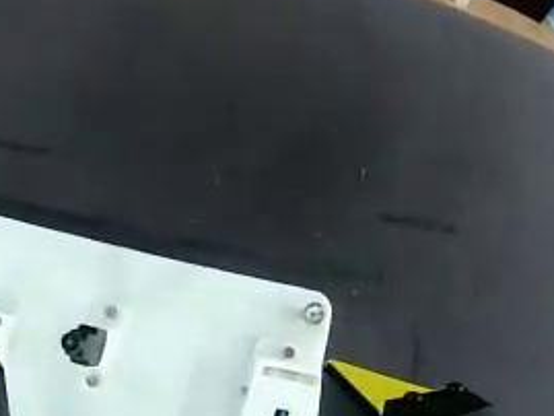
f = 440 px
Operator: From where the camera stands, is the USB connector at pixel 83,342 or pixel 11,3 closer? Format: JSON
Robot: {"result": "USB connector at pixel 83,342"}
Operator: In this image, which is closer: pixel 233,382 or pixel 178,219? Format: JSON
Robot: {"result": "pixel 233,382"}
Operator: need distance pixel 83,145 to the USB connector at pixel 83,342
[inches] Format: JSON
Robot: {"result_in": 4.5}
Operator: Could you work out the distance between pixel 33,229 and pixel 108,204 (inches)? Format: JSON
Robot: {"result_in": 1.5}
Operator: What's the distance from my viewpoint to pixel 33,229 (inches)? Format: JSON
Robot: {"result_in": 7.1}
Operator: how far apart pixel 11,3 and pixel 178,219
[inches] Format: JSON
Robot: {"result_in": 7.9}
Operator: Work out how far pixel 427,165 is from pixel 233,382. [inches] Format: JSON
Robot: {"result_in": 6.0}
